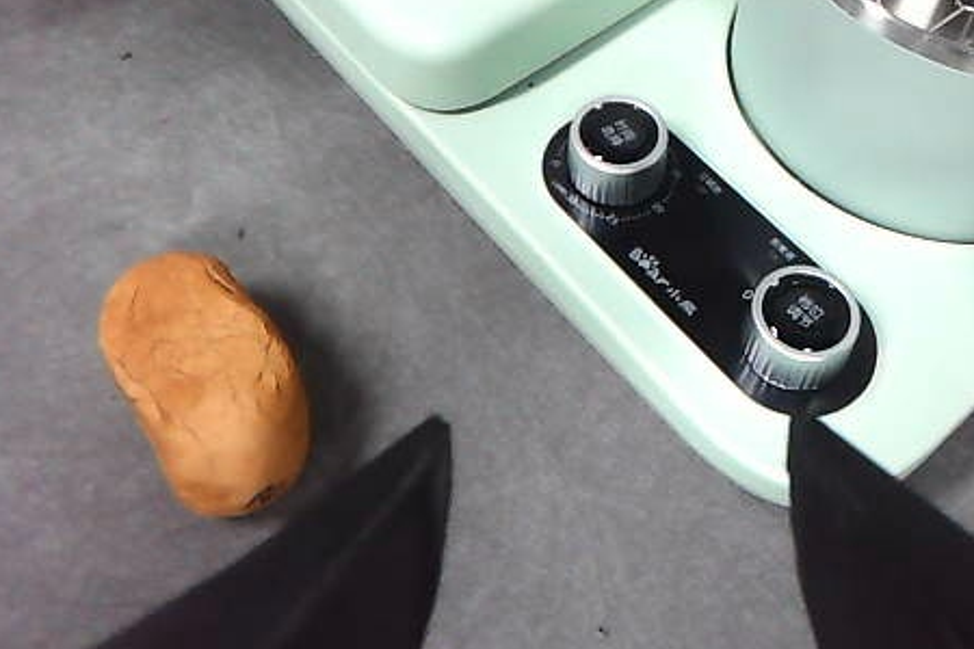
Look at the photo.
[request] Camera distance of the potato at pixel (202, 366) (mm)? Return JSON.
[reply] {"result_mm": 305}
